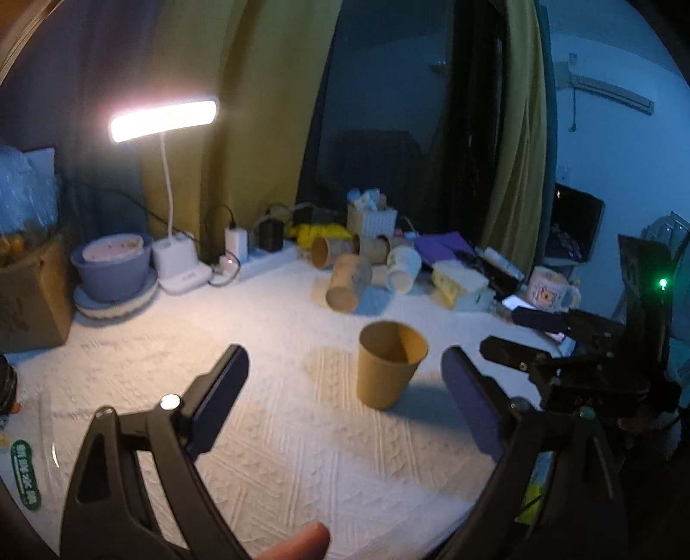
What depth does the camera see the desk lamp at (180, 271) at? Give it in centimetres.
It's roughly 42.6 cm from the lens.
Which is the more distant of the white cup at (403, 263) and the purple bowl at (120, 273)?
the white cup
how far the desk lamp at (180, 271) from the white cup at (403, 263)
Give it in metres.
Best guess: 0.420 m.
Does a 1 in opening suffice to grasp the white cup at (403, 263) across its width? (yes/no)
No.
